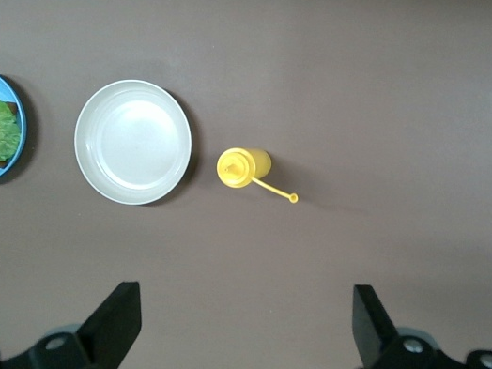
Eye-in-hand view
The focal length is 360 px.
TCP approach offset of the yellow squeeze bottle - 10.6 inches
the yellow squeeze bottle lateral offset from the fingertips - 1.0 inches to the left
